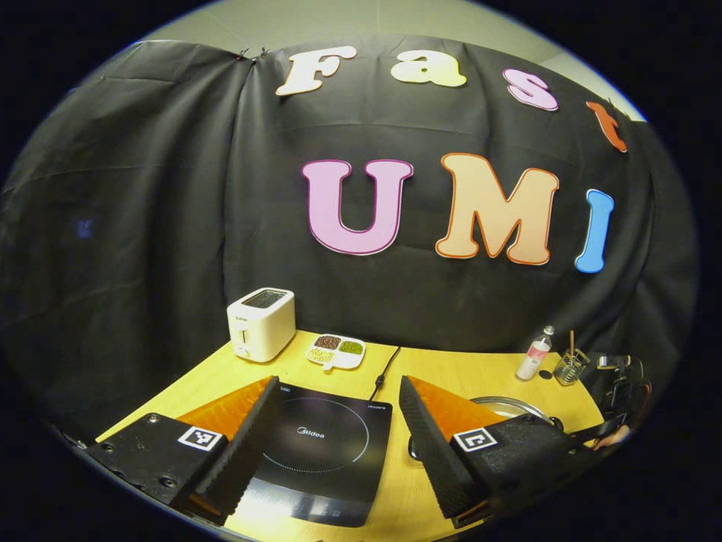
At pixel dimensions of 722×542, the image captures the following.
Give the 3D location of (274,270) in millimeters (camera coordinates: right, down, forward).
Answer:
(-272, -2, 720)

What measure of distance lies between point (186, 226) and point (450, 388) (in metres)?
0.919

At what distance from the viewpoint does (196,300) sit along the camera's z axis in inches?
25.61

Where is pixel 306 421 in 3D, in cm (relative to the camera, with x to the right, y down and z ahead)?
(-9.1, 30.4, 34.2)

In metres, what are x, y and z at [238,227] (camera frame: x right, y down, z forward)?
(-0.396, -0.162, 0.696)

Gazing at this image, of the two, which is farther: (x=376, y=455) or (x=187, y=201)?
(x=187, y=201)

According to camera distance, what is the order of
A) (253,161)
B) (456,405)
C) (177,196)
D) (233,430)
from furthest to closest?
1. (253,161)
2. (177,196)
3. (456,405)
4. (233,430)

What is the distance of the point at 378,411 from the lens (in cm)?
39.1

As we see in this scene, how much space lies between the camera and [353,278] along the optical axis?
0.688 m

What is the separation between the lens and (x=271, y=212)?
0.685 metres

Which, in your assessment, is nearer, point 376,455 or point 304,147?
point 376,455

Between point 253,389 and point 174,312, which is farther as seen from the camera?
point 174,312

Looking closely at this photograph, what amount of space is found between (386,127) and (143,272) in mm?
828

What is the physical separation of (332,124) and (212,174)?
0.430 m

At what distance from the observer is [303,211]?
2.221ft

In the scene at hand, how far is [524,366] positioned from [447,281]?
1.217 feet

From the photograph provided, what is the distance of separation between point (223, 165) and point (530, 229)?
98.0cm

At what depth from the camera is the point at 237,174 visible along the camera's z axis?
667 millimetres

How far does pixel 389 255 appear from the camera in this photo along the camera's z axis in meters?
0.644

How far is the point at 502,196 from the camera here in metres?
0.525

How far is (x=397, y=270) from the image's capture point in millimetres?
650

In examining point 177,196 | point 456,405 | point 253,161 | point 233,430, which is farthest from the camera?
point 253,161

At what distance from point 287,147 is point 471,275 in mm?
690
